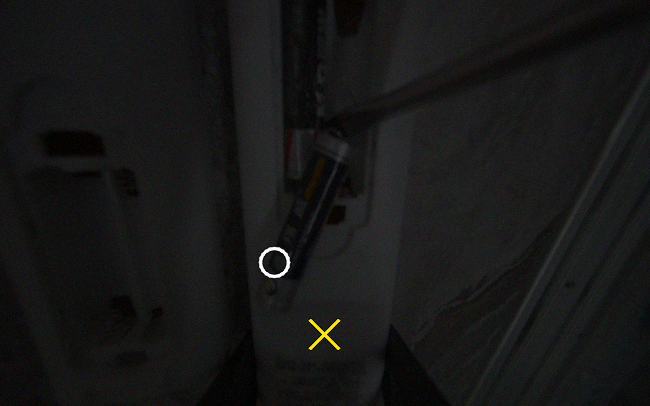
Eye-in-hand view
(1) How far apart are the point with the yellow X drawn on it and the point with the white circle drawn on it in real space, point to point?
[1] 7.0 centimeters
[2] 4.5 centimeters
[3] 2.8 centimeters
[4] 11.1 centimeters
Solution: 3
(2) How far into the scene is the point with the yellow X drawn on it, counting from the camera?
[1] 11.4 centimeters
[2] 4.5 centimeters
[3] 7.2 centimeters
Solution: 3
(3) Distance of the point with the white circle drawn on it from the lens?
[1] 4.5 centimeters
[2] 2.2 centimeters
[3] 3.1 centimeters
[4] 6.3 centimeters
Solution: 4
